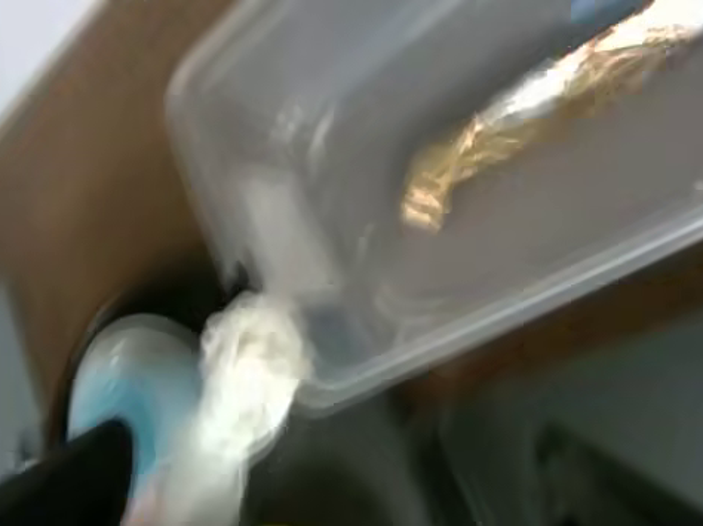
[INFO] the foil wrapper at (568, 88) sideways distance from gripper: right: 11cm
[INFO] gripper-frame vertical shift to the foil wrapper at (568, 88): up: 5cm
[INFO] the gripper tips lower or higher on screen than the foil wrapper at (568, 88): lower
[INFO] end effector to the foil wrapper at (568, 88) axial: 17cm
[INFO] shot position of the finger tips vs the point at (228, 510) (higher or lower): higher
